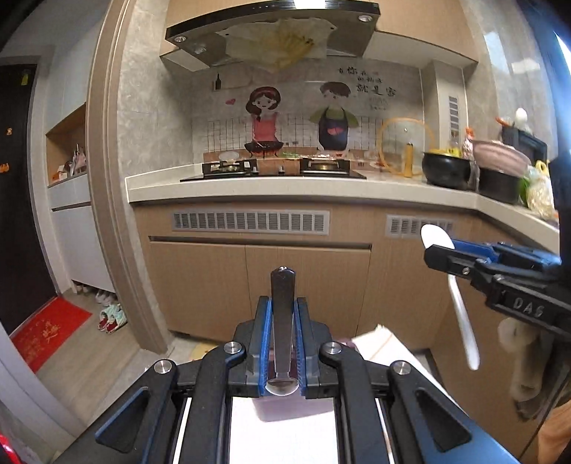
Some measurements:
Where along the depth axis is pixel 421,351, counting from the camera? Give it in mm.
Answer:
about 926 mm
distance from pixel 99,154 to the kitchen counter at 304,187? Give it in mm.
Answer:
about 787 mm
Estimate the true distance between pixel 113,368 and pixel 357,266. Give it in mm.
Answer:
about 1311 mm
